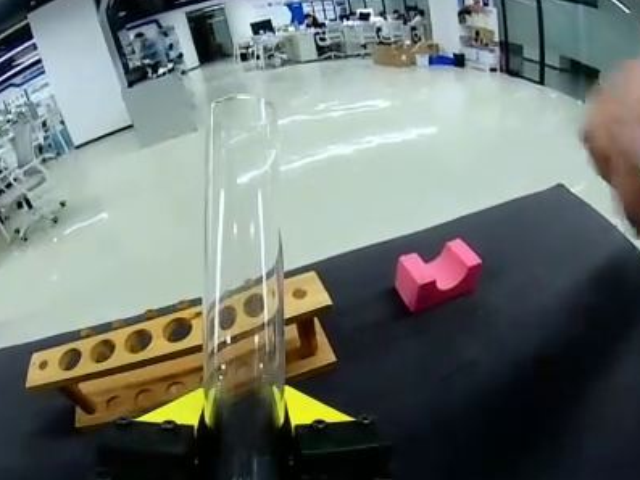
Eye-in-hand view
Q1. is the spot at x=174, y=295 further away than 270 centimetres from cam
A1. No

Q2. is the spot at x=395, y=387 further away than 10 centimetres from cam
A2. Yes

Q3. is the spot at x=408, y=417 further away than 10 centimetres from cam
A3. Yes

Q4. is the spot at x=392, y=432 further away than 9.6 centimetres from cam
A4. Yes

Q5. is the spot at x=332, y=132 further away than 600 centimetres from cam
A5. No

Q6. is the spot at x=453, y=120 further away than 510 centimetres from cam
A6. No

